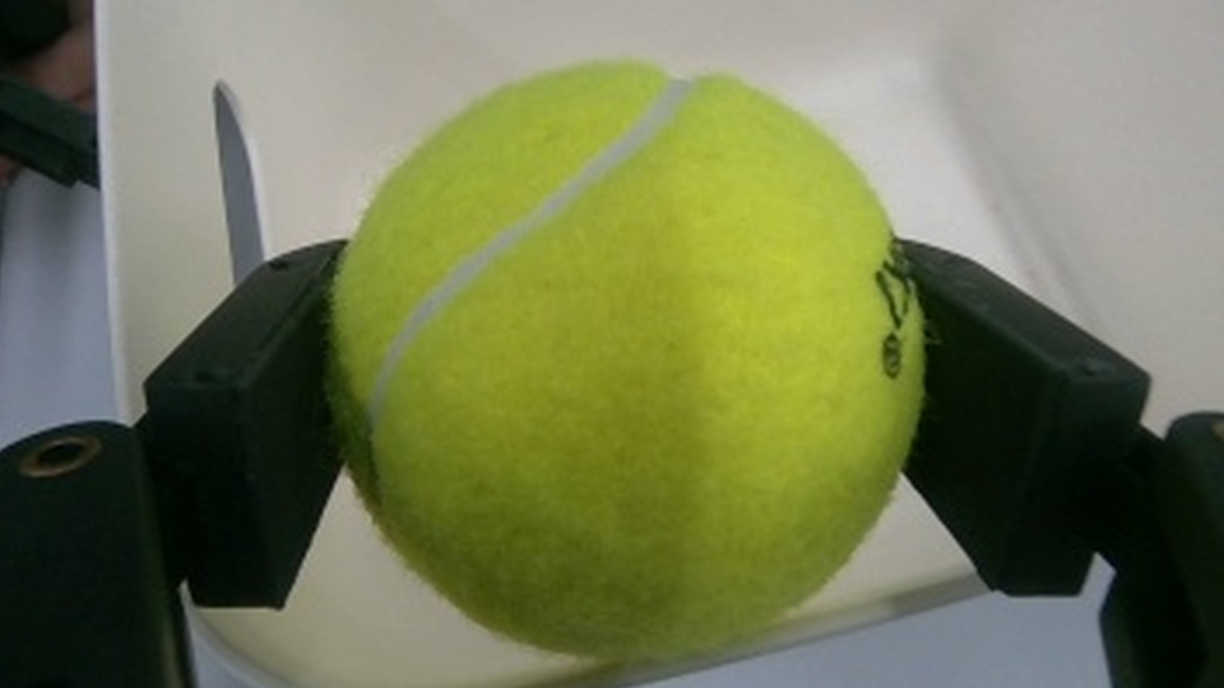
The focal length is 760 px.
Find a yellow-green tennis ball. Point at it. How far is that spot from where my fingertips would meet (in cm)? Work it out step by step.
Where the fingertips would meet: pixel (614, 349), depth ≈ 11.2 cm
Yellow-green tennis ball: pixel (631, 356), depth ≈ 7.0 cm
Forward = object depth - fingertip depth = 7.0 - 11.2 = -4.2 cm
Right of the fingertips ≈ -0.2 cm
Down from the fingertips ≈ -0.2 cm
Total distance = √(forward² + right² + down²) = √((-4.2)² + (-0.2)² + (-0.2)²) = 4.2 cm
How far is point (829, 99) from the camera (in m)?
0.28
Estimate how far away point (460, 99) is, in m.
0.25
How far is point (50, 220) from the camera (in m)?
0.28
